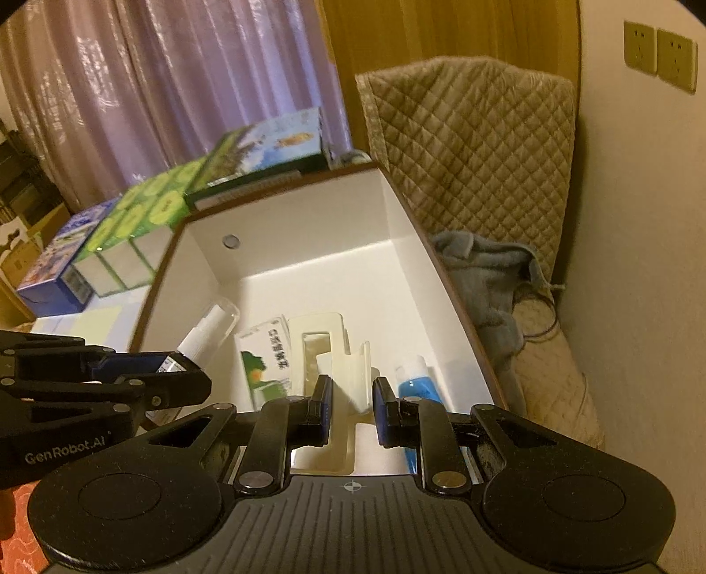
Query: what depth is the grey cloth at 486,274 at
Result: about 24.7 in
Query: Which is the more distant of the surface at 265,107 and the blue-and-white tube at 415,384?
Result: the surface at 265,107
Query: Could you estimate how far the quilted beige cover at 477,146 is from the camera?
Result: about 20.1 in
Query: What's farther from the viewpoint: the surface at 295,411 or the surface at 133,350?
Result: the surface at 133,350
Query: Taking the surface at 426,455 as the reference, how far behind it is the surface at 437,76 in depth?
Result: about 14.7 in
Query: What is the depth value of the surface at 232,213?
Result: about 13.9 in
